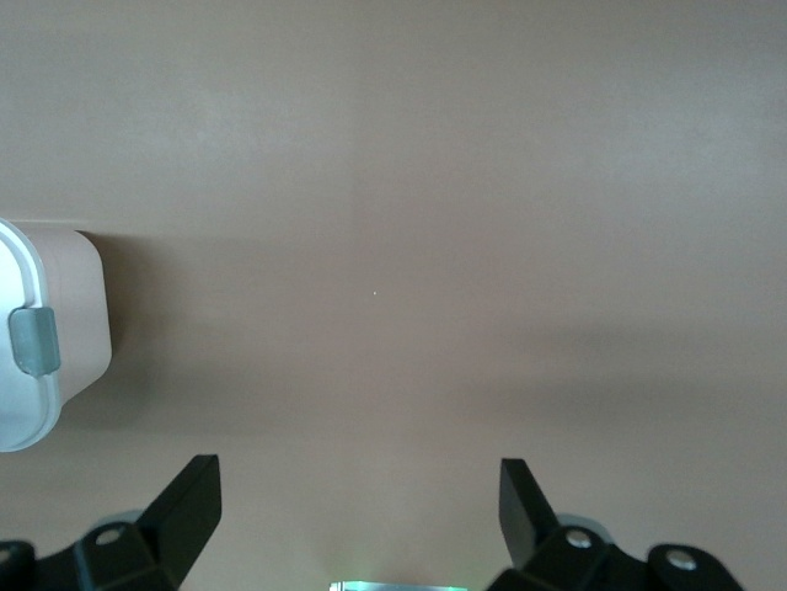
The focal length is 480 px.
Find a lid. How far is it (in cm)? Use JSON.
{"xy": [28, 333], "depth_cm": 43.2}
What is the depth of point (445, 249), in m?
0.571
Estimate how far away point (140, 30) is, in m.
0.533
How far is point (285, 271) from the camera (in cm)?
58.1
